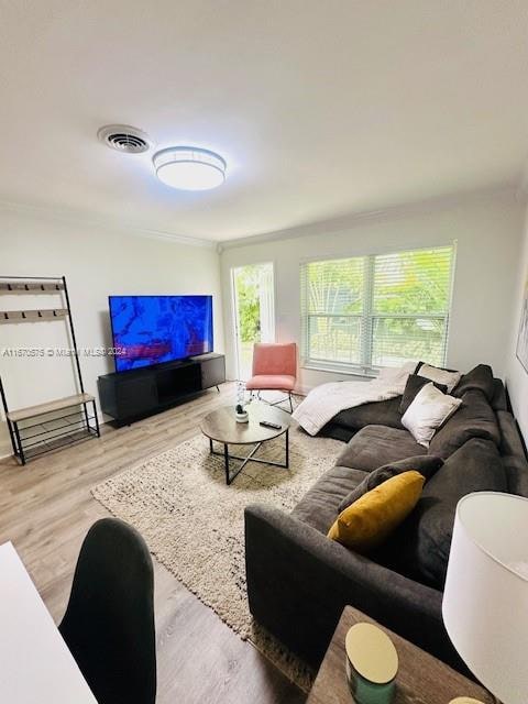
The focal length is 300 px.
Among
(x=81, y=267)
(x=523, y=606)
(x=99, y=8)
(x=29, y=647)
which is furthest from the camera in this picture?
(x=81, y=267)

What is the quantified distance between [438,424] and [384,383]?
1132mm

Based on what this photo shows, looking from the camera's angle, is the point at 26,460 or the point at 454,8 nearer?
the point at 454,8

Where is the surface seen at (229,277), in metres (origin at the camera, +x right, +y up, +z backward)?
(-0.59, 1.27, -5.18)

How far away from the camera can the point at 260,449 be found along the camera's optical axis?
9.93 feet

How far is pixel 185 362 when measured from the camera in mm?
4453

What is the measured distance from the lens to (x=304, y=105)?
1498 mm

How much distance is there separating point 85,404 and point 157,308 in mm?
1451

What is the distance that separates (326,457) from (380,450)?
28.0 inches

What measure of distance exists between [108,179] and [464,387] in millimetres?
3326

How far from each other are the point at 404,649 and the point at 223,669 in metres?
0.92

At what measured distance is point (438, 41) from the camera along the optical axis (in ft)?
3.70

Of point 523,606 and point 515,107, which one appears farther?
point 515,107

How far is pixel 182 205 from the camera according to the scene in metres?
3.05

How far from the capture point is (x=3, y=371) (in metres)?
2.98

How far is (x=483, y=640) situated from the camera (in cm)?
49

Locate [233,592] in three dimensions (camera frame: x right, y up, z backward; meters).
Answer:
(-0.16, -1.26, -1.60)

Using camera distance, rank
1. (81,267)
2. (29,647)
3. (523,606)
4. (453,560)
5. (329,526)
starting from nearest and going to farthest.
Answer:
1. (523,606)
2. (453,560)
3. (29,647)
4. (329,526)
5. (81,267)

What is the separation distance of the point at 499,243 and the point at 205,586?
147 inches

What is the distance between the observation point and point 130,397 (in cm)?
361

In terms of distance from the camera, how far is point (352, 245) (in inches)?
151

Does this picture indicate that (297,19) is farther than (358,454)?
No

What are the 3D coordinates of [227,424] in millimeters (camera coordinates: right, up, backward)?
(-334, -653, -2756)
